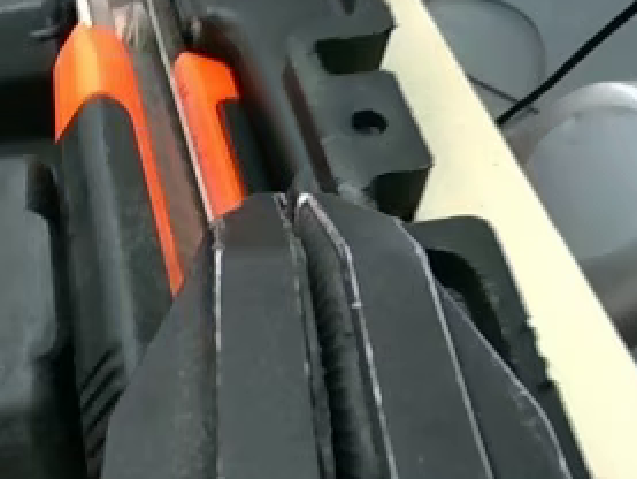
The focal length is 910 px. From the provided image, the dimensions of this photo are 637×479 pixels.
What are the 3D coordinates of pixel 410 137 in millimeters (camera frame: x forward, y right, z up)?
(144, 14, 16)

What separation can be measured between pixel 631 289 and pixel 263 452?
0.914 feet

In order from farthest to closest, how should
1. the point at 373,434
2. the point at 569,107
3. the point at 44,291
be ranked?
1. the point at 569,107
2. the point at 44,291
3. the point at 373,434

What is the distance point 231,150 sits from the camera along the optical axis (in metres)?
0.130

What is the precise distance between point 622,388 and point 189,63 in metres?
0.087

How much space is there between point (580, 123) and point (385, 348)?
11.03 inches

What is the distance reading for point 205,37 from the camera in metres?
0.160

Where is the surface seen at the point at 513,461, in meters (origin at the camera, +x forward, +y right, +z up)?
(0.061, 0.013, -0.015)

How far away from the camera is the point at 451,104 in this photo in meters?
0.198

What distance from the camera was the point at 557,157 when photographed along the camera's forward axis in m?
0.326

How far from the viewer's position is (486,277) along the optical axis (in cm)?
10.9

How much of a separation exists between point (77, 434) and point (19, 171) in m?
0.042

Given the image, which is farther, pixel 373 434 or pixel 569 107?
pixel 569 107

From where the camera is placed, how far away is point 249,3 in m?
0.163

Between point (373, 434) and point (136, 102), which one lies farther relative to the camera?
point (136, 102)

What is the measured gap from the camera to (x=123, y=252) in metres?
0.111

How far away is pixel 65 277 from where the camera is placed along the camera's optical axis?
0.380 ft

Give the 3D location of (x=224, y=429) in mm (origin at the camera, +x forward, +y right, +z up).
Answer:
(59, -6, -12)

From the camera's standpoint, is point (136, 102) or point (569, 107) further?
point (569, 107)

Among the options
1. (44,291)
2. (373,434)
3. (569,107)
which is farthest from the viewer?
(569,107)

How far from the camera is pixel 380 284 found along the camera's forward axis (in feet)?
0.234

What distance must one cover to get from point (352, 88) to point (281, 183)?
0.068 ft
